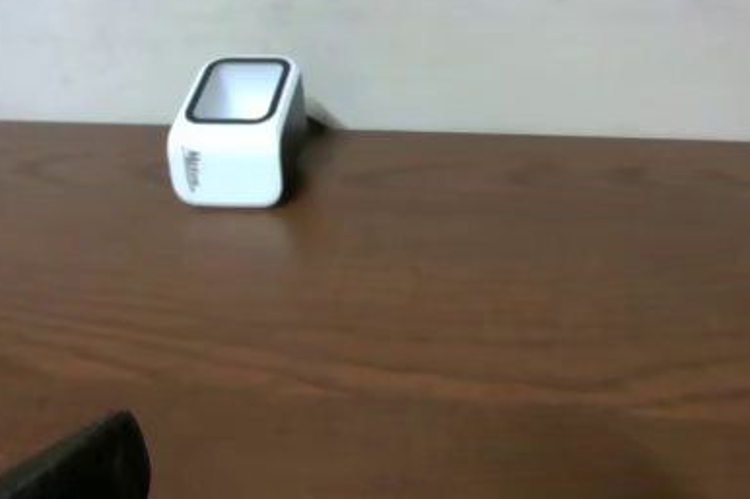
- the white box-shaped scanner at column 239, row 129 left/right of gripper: Left
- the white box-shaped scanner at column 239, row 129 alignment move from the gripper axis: Left by 15.7cm, down by 5.9cm
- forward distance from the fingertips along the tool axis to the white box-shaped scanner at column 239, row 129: 38.3cm
